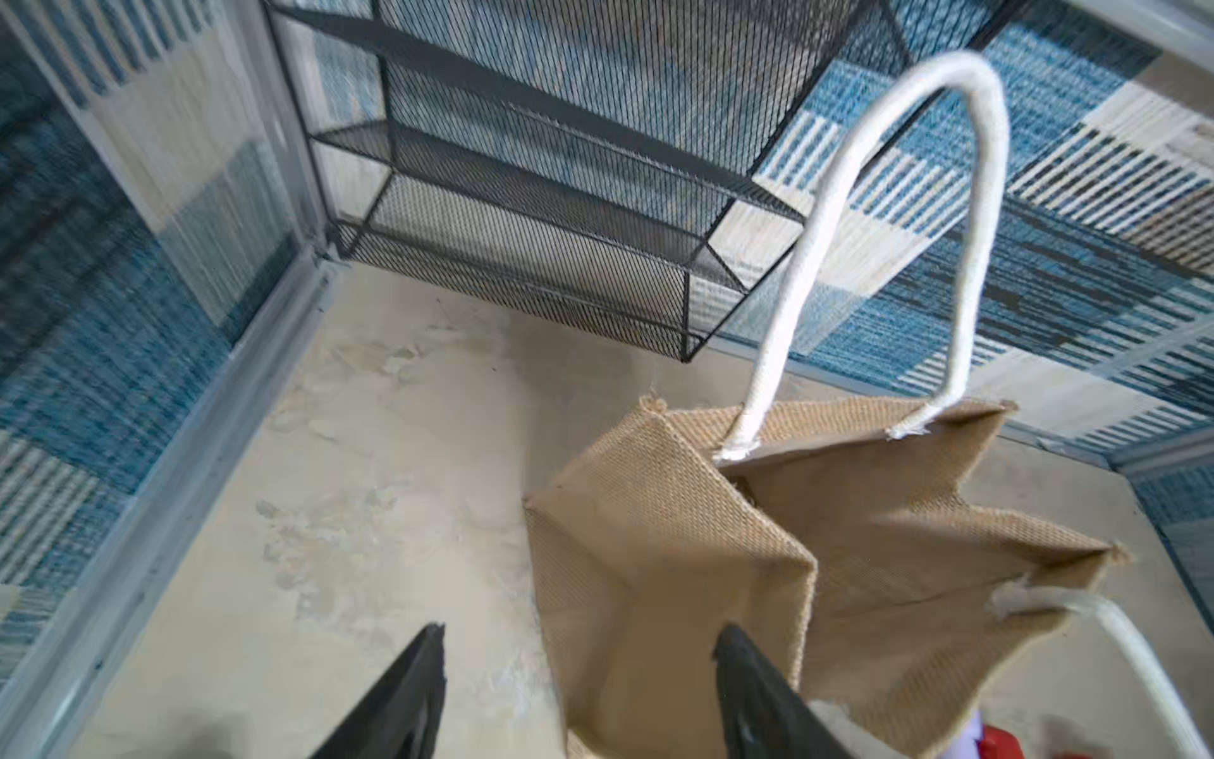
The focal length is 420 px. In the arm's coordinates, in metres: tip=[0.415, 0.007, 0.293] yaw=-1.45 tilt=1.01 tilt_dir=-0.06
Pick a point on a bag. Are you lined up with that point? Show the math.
Bag: at (870, 539)
Going straight down, the gripper lands at: (498, 624)
Error right in the image ≈ 0.241 m
Error up in the image ≈ 0.048 m
Image right, in the arm's axes = (cos(yaw), sin(yaw)) = (cos(-1.45), sin(-1.45)) = (0.121, -0.993)
Image up, in the arm's axes = (-sin(yaw), cos(yaw)) = (0.993, 0.121)
Move = error right × image right + error up × image up = 0.241 × (0.121, -0.993) + 0.048 × (0.993, 0.121) = (0.077, -0.234) m
Target = tip + move = (0.415, 0.007) + (0.077, -0.234) = (0.492, -0.227) m
Length of the move = √(0.077² + (-0.234)²) = 0.246 m
Lined up (within 0.02 m)? 0.246 ≥ 0.02, so no
